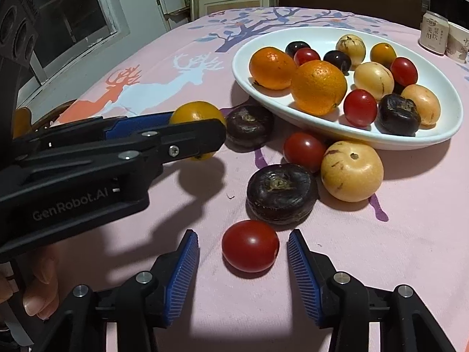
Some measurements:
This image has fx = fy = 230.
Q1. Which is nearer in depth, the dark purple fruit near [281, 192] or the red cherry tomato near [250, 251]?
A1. I'd say the red cherry tomato.

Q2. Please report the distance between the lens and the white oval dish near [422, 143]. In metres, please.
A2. Looks like 0.114 m.

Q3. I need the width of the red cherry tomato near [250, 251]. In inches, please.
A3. The red cherry tomato near [250, 251]: about 1.2 in.

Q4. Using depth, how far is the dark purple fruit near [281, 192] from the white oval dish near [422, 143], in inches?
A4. 4.1 in or so.

